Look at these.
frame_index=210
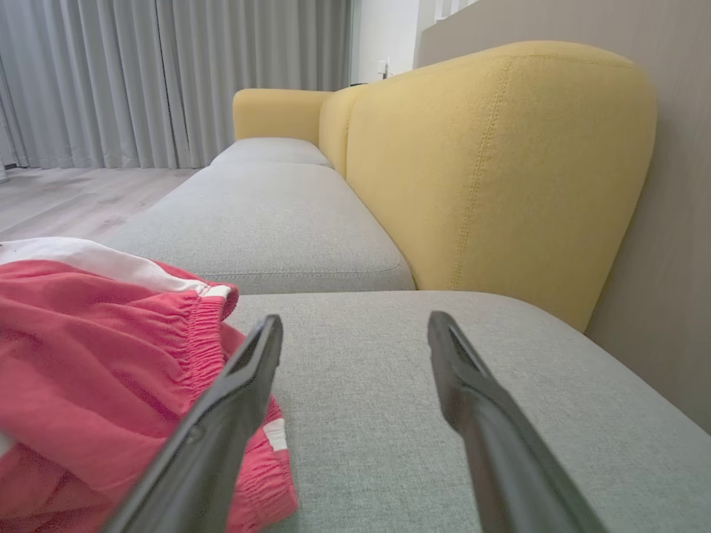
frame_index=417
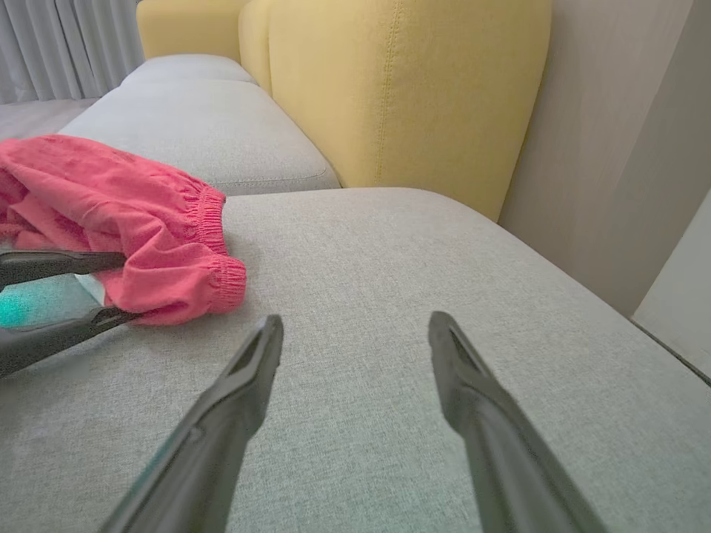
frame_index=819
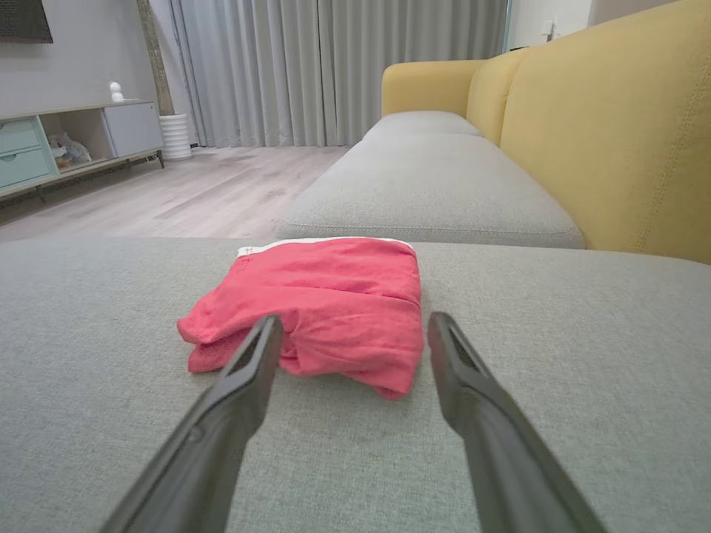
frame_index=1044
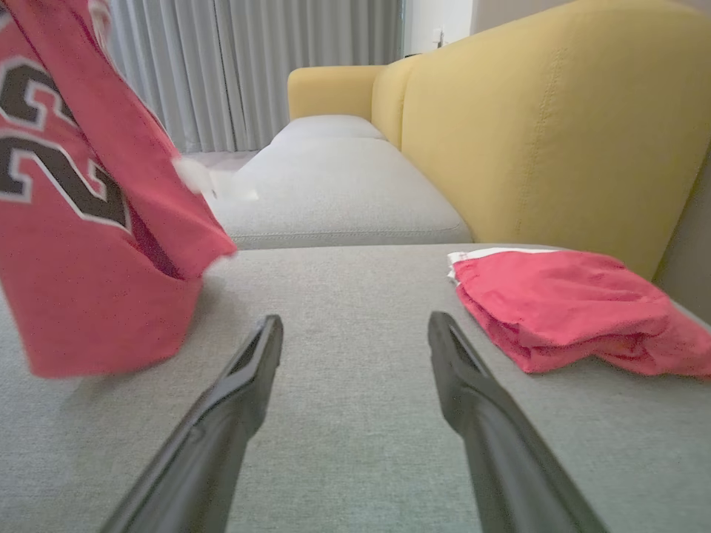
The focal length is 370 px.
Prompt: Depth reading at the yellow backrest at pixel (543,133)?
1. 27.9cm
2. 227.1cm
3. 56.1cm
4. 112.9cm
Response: 3. 56.1cm

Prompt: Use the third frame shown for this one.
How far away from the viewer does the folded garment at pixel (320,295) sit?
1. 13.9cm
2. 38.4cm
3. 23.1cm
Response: 3. 23.1cm

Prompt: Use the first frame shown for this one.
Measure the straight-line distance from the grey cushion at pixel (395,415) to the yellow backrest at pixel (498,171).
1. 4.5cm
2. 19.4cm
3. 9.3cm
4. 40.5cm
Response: 4. 40.5cm

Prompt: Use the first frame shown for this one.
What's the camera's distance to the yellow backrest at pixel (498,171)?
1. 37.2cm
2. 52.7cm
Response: 2. 52.7cm

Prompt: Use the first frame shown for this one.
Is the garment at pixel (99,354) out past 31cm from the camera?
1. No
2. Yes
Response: 1. No

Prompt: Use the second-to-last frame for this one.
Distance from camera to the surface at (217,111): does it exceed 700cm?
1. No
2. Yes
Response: 1. No

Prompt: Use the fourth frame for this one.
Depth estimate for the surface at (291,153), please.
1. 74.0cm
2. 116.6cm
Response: 2. 116.6cm

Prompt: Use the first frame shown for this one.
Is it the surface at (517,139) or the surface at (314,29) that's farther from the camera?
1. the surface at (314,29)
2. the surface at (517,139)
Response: 1. the surface at (314,29)

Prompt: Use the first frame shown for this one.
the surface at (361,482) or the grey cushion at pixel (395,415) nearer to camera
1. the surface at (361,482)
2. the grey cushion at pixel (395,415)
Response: 1. the surface at (361,482)

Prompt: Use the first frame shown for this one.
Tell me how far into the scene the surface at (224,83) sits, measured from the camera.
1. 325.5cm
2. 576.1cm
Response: 1. 325.5cm

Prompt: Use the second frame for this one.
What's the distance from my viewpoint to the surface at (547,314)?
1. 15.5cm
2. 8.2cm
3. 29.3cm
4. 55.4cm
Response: 3. 29.3cm

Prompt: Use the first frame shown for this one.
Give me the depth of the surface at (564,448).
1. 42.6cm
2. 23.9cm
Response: 2. 23.9cm

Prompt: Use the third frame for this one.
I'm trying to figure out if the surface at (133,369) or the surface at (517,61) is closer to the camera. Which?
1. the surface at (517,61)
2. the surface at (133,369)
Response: 2. the surface at (133,369)

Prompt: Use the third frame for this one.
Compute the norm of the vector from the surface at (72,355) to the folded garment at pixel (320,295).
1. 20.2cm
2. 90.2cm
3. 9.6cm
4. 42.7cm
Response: 1. 20.2cm

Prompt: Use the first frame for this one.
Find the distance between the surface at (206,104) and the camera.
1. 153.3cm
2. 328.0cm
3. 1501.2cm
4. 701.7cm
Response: 2. 328.0cm

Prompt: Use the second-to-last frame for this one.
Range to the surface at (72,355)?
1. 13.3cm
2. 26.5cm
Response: 2. 26.5cm

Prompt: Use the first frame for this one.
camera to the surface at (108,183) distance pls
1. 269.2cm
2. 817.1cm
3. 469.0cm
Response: 1. 269.2cm

